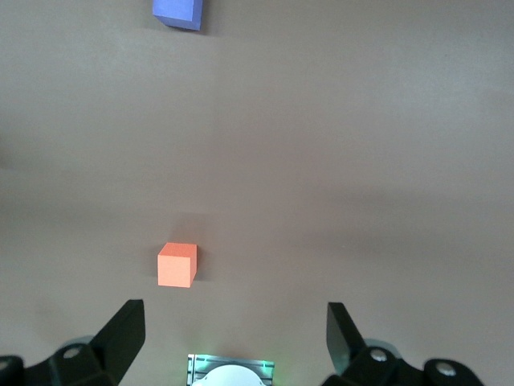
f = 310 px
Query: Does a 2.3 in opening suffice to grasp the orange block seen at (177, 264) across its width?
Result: no
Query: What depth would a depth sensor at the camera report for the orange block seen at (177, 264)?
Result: 22.4 in
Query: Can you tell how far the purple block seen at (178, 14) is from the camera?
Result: 18.0 in
